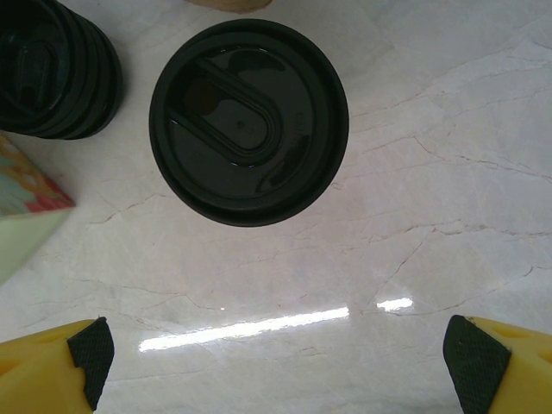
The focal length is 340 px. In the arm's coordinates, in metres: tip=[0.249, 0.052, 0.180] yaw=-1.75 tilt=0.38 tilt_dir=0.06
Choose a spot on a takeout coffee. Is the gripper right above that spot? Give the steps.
Takeout coffee: pixel (248, 121)
Spot straight below the gripper: (297, 232)
Error right in the picture ≈ -0.015 m
Error up in the picture ≈ 0.066 m
Picture right, in the arm's axes = (cos(yaw), sin(yaw)) = (cos(-1.75), sin(-1.75)) = (-0.178, -0.984)
Picture up, in the arm's axes = (-sin(yaw), cos(yaw)) = (0.984, -0.178)
Move = error right * picture right + error up * picture up = -0.015 * (-0.178, -0.984) + 0.066 * (0.984, -0.178) = (0.068, 0.003) m
New position = tip + move = (0.249, 0.052) + (0.068, 0.003) = (0.317, 0.055) m
Distance to move = sqrt(0.068^2 + 0.003^2) = 0.068 m
Lined up (within 0.02 m)? 0.068 >= 0.02, so no
